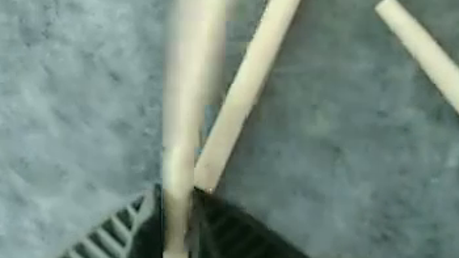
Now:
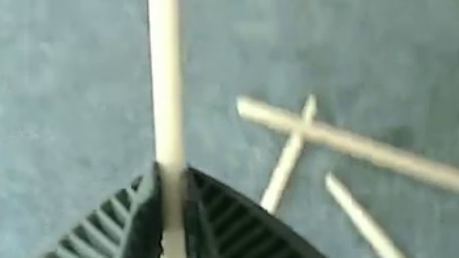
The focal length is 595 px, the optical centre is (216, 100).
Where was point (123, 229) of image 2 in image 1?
on the gripper
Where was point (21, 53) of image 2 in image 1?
out of view
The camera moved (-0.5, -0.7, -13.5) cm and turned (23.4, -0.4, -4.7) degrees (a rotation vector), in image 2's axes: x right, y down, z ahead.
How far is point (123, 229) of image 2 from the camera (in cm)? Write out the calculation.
Match in image 1: it moves with the camera, so can't triangulate
Estimated depth ≈ 11.0 cm
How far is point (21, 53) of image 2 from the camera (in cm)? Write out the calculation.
Match in image 1: out of view, so can't triangulate
Estimated depth ≈ 25.6 cm
